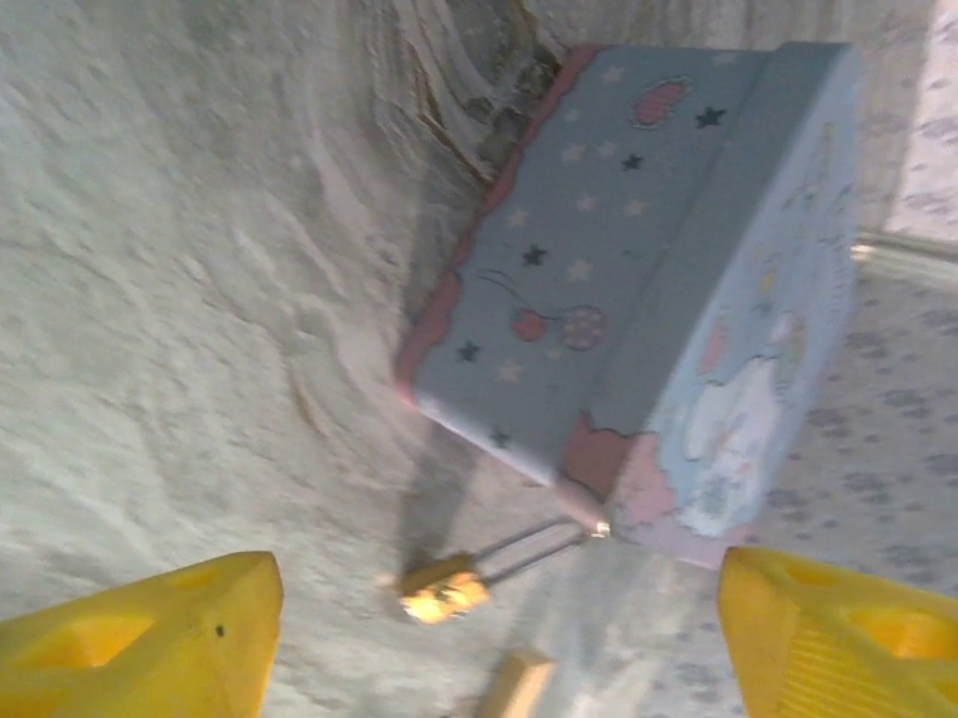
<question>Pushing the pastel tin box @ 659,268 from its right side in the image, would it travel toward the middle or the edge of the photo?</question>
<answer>the middle</answer>
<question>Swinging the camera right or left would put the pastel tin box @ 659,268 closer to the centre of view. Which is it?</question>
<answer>right</answer>
